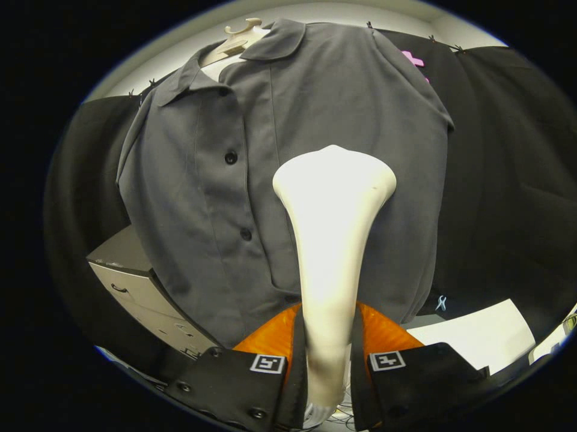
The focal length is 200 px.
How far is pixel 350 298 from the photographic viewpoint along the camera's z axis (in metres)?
0.109

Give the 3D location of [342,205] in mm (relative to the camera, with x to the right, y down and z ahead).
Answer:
(35, -8, 124)

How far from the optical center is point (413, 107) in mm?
133

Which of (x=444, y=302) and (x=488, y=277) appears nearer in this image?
(x=488, y=277)

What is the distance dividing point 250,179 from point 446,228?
3.288 ft

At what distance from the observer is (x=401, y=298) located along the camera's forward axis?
20.4cm

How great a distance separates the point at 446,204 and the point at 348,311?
95.1cm

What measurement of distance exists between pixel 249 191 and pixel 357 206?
0.131 metres

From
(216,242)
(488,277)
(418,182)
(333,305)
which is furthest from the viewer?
(488,277)

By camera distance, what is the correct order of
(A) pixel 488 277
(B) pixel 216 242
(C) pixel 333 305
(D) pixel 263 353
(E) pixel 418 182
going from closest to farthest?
(D) pixel 263 353
(C) pixel 333 305
(E) pixel 418 182
(B) pixel 216 242
(A) pixel 488 277

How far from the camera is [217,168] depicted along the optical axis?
21.8 cm

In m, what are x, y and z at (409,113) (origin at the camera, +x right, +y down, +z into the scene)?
(0.109, -0.118, 0.138)

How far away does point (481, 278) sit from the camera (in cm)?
66.1

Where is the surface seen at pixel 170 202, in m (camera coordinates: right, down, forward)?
(-0.176, -0.024, 0.253)

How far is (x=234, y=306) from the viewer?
0.279 m

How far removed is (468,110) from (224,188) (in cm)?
111.1

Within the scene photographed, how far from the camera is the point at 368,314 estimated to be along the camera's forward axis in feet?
0.343

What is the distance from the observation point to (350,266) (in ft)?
0.377

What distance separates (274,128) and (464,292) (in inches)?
55.81

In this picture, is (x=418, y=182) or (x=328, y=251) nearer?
(x=328, y=251)

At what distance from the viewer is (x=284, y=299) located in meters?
0.248

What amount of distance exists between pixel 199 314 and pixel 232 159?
29.5 cm

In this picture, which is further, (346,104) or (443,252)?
(443,252)
